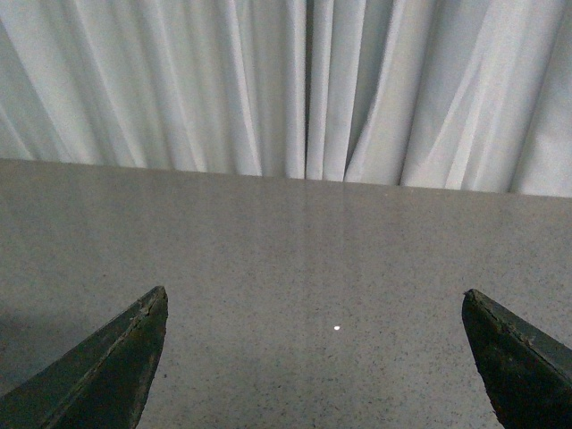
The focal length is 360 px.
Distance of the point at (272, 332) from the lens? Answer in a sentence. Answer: The estimated depth of the point at (272, 332) from the camera is 38.0cm.
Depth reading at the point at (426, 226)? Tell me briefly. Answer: The point at (426, 226) is at a depth of 54.2cm.
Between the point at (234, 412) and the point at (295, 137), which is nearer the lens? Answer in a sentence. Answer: Of the point at (234, 412) and the point at (295, 137), the one nearer the lens is the point at (234, 412).
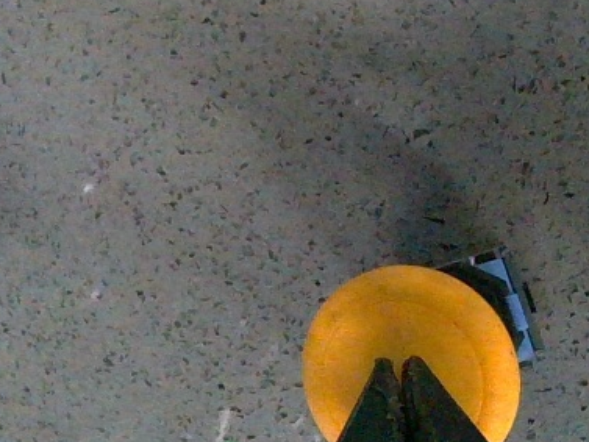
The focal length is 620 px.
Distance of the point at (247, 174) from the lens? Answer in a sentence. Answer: The estimated depth of the point at (247, 174) from the camera is 18.5cm.
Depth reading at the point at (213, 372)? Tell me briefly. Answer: The point at (213, 372) is at a depth of 19.2cm.
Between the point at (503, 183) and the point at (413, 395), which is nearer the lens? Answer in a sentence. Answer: Of the point at (503, 183) and the point at (413, 395), the one nearer the lens is the point at (413, 395).
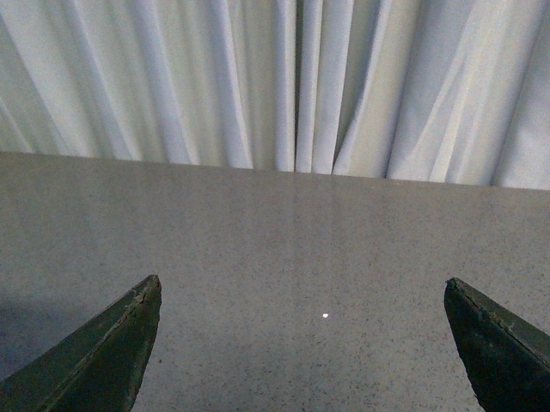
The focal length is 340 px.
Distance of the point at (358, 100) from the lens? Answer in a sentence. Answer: The estimated depth of the point at (358, 100) from the camera is 57.2cm.
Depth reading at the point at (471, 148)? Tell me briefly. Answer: The point at (471, 148) is at a depth of 58.6cm.
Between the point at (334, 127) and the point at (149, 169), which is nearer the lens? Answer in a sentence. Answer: Of the point at (334, 127) and the point at (149, 169), the one nearer the lens is the point at (334, 127).
